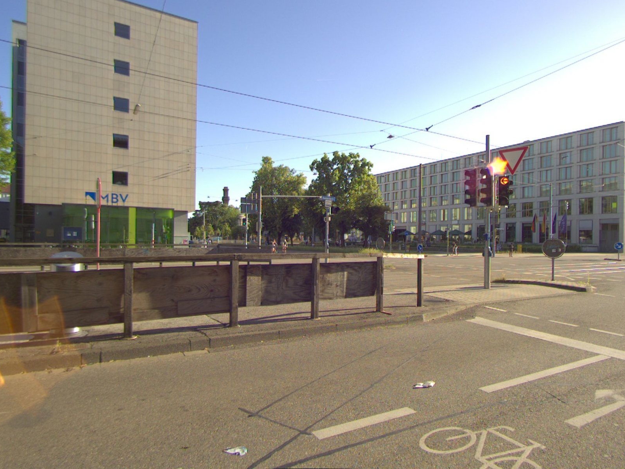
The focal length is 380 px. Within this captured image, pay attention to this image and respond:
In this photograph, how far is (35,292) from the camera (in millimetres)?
4569

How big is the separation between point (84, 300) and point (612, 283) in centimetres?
1518

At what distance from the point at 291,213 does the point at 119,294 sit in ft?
246

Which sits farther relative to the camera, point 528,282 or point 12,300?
point 528,282

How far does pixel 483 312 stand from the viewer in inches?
299

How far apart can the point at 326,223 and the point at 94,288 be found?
66573 mm

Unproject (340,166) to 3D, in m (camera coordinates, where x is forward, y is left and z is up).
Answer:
(68.10, -4.92, 11.59)

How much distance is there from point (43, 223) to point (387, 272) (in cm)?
3133

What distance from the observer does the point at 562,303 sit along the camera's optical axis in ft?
29.3

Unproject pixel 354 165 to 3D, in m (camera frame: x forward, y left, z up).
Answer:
(68.31, -7.45, 11.79)

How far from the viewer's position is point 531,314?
24.8ft

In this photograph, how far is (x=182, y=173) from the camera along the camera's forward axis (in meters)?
38.7

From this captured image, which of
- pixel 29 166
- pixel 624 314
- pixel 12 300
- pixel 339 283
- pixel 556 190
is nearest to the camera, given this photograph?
pixel 12 300

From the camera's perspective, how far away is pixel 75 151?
111 ft

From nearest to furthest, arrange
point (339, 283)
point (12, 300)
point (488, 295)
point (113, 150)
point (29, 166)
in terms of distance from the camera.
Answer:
point (12, 300)
point (339, 283)
point (488, 295)
point (29, 166)
point (113, 150)

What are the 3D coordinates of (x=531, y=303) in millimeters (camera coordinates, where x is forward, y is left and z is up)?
(8891, -5080, -1525)

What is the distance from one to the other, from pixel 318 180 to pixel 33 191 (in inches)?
1670

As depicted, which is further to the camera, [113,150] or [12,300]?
[113,150]

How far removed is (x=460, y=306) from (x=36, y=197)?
36.3 m

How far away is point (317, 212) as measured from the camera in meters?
70.0

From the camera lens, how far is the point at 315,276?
6454mm

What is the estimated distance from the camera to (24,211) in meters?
43.4

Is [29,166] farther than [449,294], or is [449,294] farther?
[29,166]
